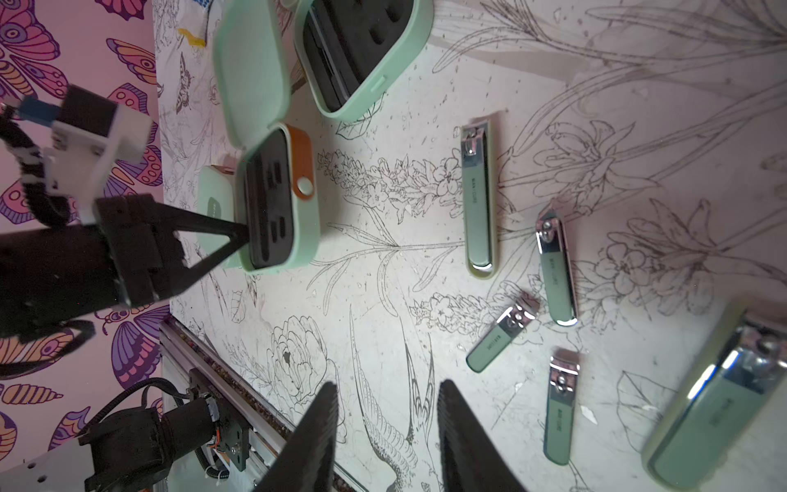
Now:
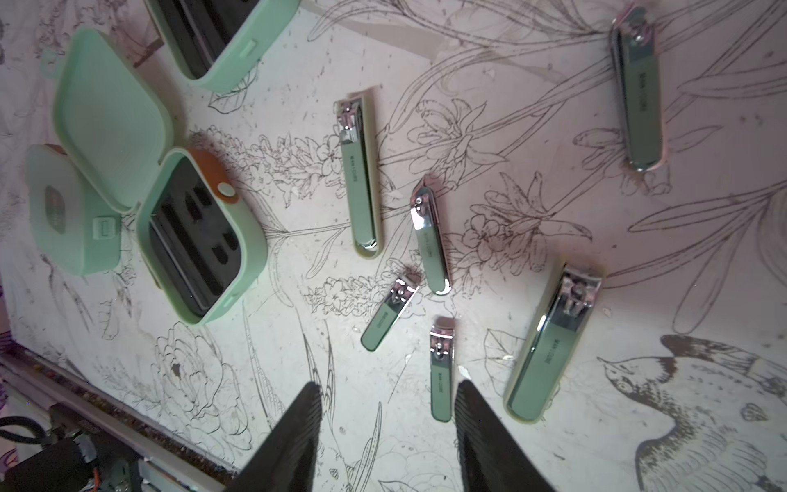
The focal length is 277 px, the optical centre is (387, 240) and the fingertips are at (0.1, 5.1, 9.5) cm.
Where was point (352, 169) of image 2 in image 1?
[472, 190]
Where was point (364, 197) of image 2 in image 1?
[482, 218]
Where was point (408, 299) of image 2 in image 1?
[525, 326]
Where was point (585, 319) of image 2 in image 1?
[776, 381]
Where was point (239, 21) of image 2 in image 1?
[374, 61]
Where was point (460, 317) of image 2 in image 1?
[587, 352]
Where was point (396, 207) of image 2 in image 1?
[515, 230]
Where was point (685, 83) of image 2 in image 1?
out of view
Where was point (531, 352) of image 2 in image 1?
[687, 408]
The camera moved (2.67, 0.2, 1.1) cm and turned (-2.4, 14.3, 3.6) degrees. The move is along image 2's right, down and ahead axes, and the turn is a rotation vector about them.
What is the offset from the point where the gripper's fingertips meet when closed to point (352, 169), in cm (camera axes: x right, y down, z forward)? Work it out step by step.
Match in image 1: (472, 190)
Lens distortion: small
Corrected for the turn = (472, 190) rotated by (2.4, -14.3, -3.6) degrees = (397, 177)
Parallax in x = 397 - 352 = 45 px
Pixels from centre = 397 - 387 = 10 px
Depth = (focal length · move right - pixels from centre · move ahead) / parallax = (277 · 2.67 - 10 · 1.1) / 45 = (739.59 - 11) / 45 = 728.59 / 45 = 16.2 cm
Right of the camera ≈ -2.1 cm
Down from the camera ≈ -3.9 cm
From the fingertips = (right, down, depth) - fingertips = (-2.1, -3.9, 16.2) - (0.1, 5.1, 9.5) = (-2.2, -9.0, 6.7) cm
If I closed now, would that point be between the fingertips? no
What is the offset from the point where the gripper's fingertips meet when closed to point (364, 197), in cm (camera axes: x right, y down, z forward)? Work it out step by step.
Match in image 1: (482, 218)
Lens distortion: small
Corrected for the turn = (482, 218) rotated by (2.4, -14.3, -3.6) degrees = (408, 204)
Parallax in x = 408 - 364 = 44 px
Pixels from centre = 408 - 387 = 21 px
Depth = (focal length · move right - pixels from centre · move ahead) / parallax = (277 · 2.67 - 21 · 1.1) / 44 = (739.59 - 23.1) / 44 = 716.49 / 44 = 16.3 cm
Right of the camera = (x - centre x) · depth / focal length = (364 - 387) · 16.3 / 277 = -1.4 cm
Down from the camera = (y - centre y) · depth / focal length = (197 - 240) · 16.3 / 277 = -2.5 cm
From the fingertips = (right, down, depth) - fingertips = (-1.4, -2.5, 16.3) - (0.1, 5.1, 9.5) = (-1.5, -7.6, 6.8) cm
If I closed now, would that point be between the fingertips? no
